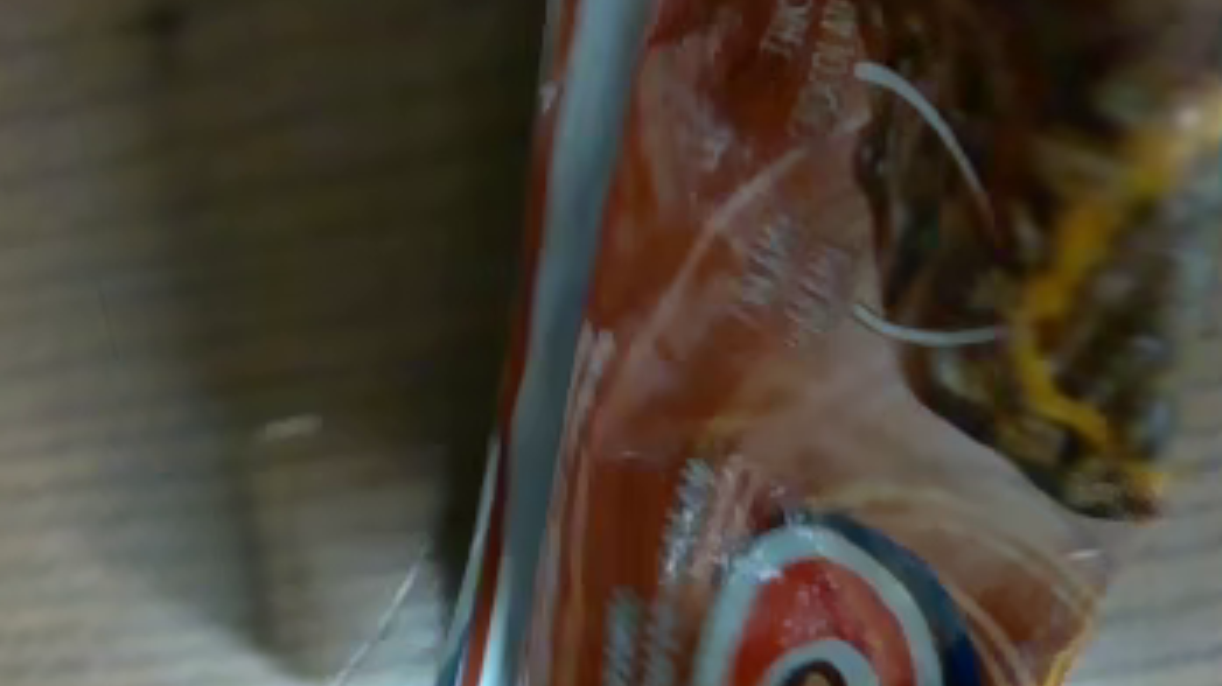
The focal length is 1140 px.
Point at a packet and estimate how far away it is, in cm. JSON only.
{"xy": [915, 22], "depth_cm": 7.7}
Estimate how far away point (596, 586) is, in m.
0.087
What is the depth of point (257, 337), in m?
0.100
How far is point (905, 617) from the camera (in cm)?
8.7
